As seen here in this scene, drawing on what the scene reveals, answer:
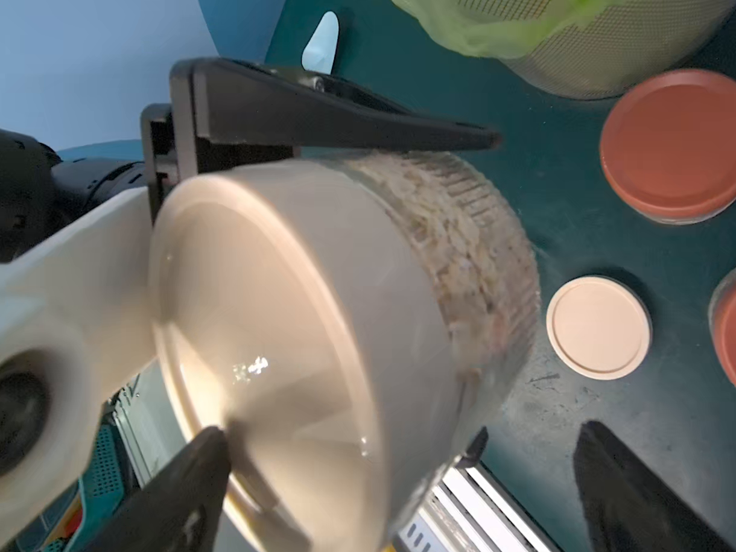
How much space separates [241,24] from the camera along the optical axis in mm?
635

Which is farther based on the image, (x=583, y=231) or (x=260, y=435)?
(x=583, y=231)

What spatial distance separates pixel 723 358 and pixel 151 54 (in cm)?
74.4

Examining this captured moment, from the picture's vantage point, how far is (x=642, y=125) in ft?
0.77

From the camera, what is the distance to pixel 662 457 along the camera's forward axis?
0.33 m

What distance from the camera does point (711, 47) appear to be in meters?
0.29

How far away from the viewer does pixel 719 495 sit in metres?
0.31

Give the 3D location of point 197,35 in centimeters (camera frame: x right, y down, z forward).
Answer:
(-27.1, -35.9, 62.2)

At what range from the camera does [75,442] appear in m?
0.08

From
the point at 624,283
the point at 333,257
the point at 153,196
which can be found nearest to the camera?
the point at 333,257

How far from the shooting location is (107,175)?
0.543 feet

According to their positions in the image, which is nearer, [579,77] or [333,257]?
[333,257]

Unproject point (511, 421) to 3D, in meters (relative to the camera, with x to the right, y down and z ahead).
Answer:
(0.143, 0.130, 0.412)

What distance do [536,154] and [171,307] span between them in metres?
0.37

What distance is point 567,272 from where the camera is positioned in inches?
14.46

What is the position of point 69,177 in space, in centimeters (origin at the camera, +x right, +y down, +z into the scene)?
(-12.1, -3.9, 16.9)

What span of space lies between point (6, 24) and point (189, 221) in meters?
0.64

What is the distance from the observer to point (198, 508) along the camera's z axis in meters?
0.09

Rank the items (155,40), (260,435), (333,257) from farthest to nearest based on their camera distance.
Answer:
(155,40)
(260,435)
(333,257)

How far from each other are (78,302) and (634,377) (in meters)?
0.39

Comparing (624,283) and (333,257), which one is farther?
(624,283)

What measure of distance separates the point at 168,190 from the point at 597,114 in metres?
0.37

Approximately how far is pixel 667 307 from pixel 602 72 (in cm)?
18.4
